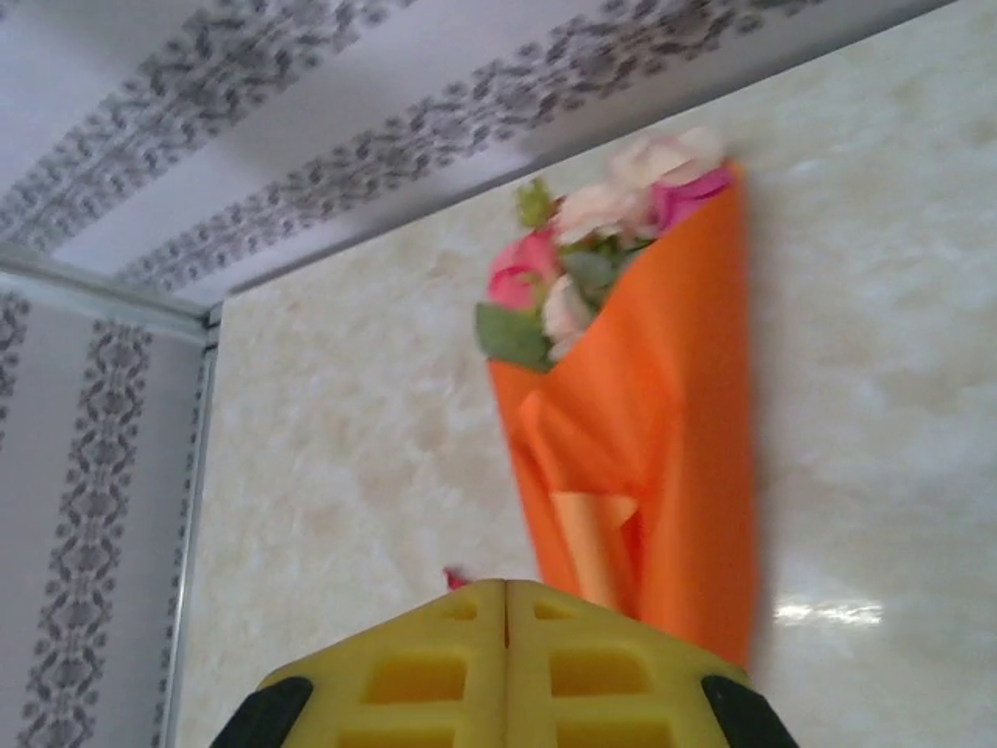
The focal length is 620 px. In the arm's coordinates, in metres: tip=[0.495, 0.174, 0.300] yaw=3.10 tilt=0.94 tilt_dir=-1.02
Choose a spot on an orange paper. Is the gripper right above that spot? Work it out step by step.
Orange paper: pixel (628, 437)
Going straight down, the gripper lands at: (837, 573)
Offset right in the image ≈ -0.081 m
Offset up in the image ≈ 0.072 m
Image right, in the arm's axes = (cos(yaw), sin(yaw)) = (cos(3.10), sin(3.10)) = (-0.999, 0.042)
Image up, in the arm's axes = (-sin(yaw), cos(yaw)) = (-0.042, -0.999)
Move = offset right · image right + offset up · image up = -0.081 · (-0.999, 0.042) + 0.072 · (-0.042, -0.999) = (0.078, -0.075) m
Target = tip + move = (0.495, 0.174) + (0.078, -0.075) = (0.573, 0.099) m
Distance to move = √(0.078² + (-0.075)²) = 0.108 m
Lined up (within 0.02 m)? 0.108 ≥ 0.02, so no
